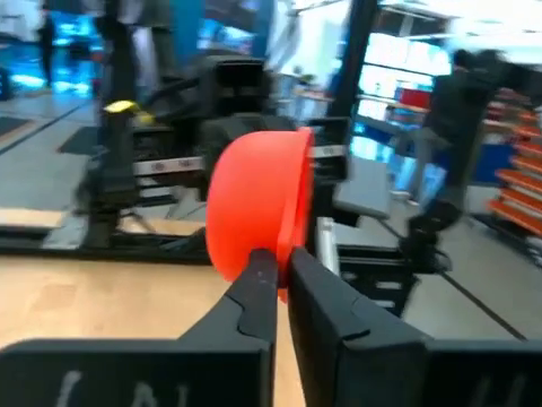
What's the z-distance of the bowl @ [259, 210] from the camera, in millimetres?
114 mm, roughly.
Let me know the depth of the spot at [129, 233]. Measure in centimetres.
Roughly 61 cm from the viewpoint.
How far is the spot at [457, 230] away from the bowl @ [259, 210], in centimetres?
roughly 392 cm
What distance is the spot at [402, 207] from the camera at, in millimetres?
It's about 3851 mm away.
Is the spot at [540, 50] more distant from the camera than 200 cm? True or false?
true
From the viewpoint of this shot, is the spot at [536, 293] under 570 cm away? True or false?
true
